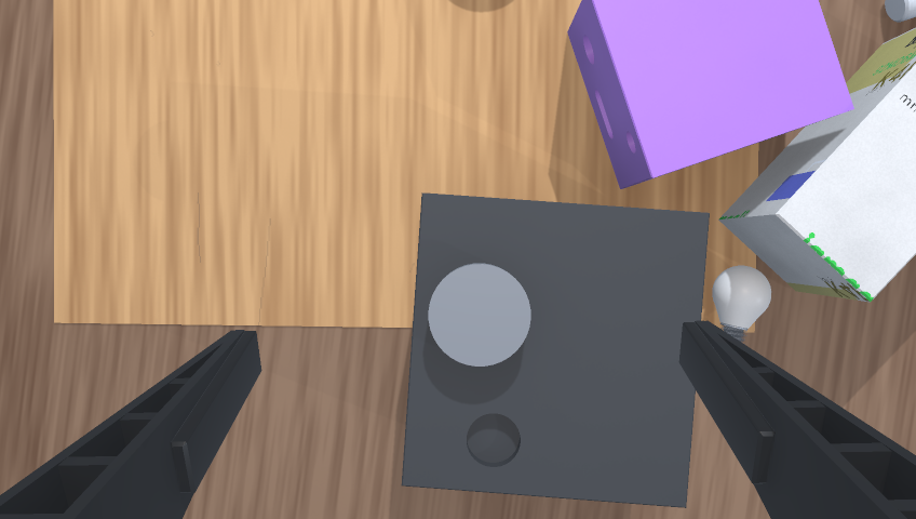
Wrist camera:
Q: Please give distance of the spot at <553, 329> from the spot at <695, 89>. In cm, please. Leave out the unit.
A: 10.6
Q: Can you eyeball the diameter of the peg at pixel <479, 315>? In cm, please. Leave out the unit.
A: 3.5
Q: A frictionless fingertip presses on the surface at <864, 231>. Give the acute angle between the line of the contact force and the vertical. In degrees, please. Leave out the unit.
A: 0
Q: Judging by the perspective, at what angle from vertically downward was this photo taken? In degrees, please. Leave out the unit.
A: 2
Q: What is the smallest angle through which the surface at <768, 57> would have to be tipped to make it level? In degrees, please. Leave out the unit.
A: 0
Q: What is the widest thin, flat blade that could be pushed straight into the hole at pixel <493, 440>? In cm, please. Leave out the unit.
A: 1.9
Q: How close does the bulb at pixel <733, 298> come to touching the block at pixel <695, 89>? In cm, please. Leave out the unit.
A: 4.8
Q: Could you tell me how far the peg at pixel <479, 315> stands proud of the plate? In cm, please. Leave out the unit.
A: 1.1
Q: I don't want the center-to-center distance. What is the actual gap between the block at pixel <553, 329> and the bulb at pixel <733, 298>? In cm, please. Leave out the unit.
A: 2.5
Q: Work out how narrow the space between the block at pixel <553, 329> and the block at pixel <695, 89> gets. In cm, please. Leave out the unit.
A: 1.3
